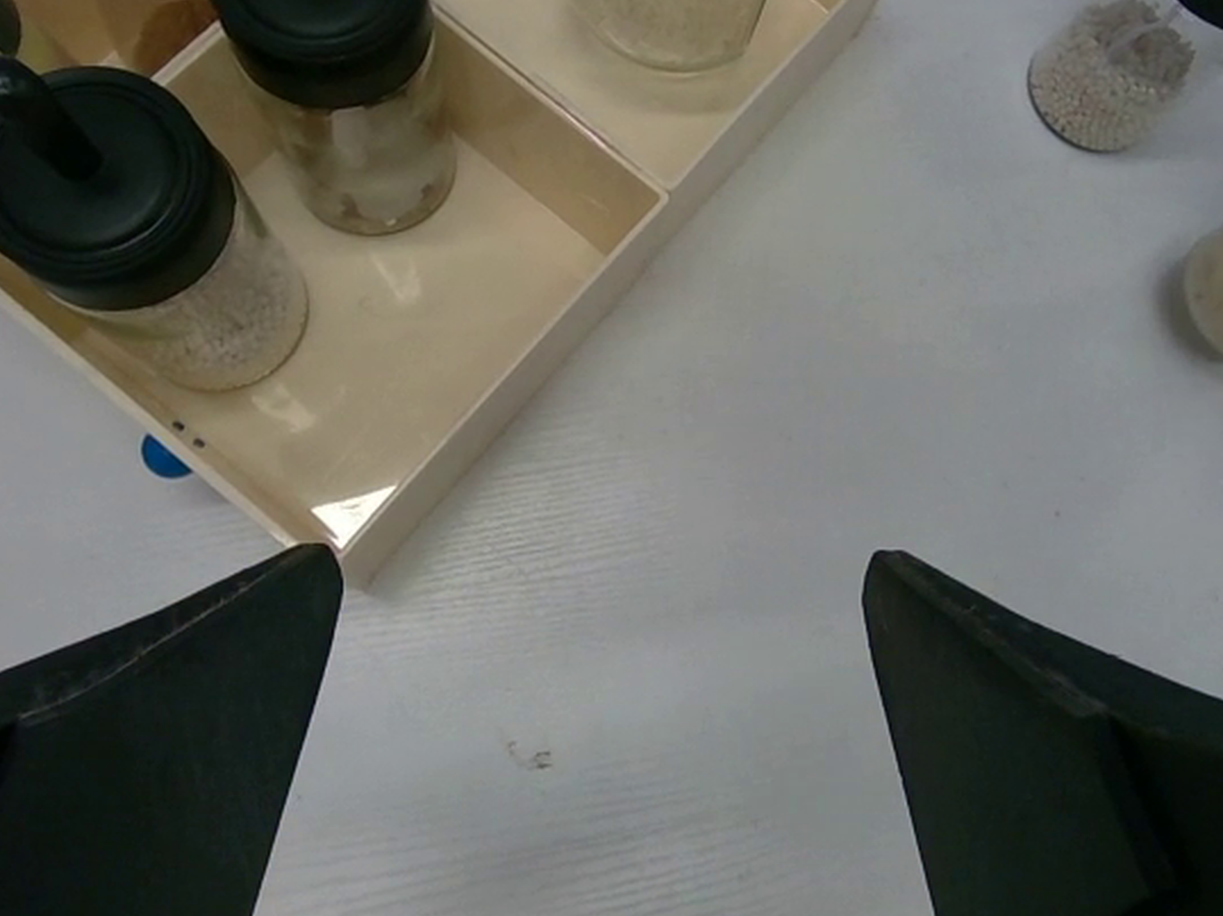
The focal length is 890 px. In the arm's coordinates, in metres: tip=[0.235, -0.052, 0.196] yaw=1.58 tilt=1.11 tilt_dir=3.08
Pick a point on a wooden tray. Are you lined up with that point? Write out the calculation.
Wooden tray: at (594, 153)
Where the gripper would land, going straight down: (542, 622)
Offset right in the picture ~ 0.009 m
Offset up in the picture ~ 0.153 m
Picture right, in the arm's axes = (cos(yaw), sin(yaw)) = (cos(1.58), sin(1.58)) = (-0.009, 1.000)
Picture up, in the arm's axes = (-sin(yaw), cos(yaw)) = (-1.000, -0.009)
Move = offset right * picture right + offset up * picture up = 0.009 * (-0.009, 1.000) + 0.153 * (-1.000, -0.009) = (-0.153, 0.008) m
New position = tip + move = (0.235, -0.052) + (-0.153, 0.008) = (0.082, -0.044) m
Distance to move = sqrt((-0.153)**2 + 0.008**2) = 0.153 m
Lined up (within 0.02 m)? 0.153 >= 0.02, so no
